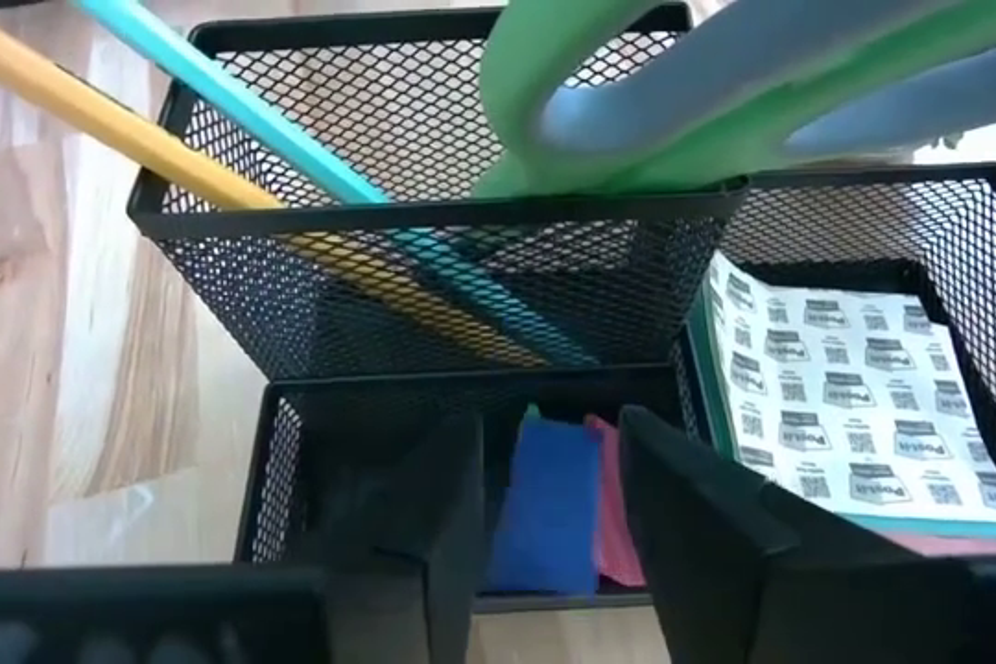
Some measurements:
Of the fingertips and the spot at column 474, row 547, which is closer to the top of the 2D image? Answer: The fingertips are nearer the top of the 2D image than the spot at column 474, row 547.
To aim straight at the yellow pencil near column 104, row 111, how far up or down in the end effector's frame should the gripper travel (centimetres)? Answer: That's 5.5 cm up, gripper frame.
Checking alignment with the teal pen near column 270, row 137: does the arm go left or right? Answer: Looks like left.
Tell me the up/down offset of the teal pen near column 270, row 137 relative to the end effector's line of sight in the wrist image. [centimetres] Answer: Looks like 5.0 cm up.
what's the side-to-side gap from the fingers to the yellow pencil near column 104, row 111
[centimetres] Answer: Close to 7.4 cm to the left.
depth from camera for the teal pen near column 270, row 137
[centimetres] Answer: 11.5 cm from the camera.
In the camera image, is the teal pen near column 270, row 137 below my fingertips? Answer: No.
